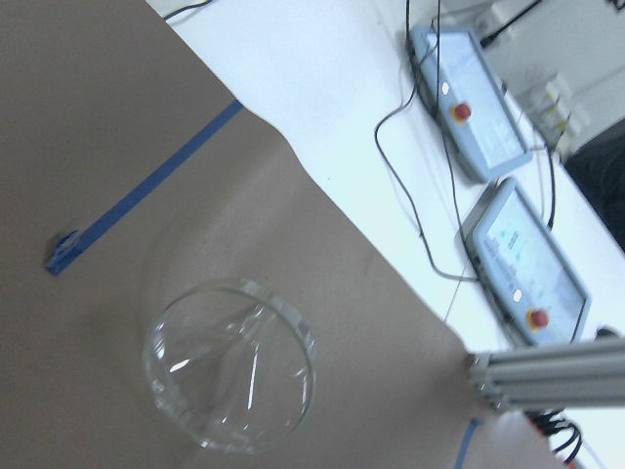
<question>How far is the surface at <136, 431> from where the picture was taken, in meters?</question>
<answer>0.291 meters</answer>
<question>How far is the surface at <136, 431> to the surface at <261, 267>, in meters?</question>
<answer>0.151 meters</answer>
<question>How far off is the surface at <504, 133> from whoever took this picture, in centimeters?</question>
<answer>86.6 centimeters</answer>
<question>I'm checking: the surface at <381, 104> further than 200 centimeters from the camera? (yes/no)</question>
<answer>no</answer>
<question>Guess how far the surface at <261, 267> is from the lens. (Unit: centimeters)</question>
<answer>38.1 centimeters</answer>
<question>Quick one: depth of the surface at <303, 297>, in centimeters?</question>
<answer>39.6 centimeters</answer>
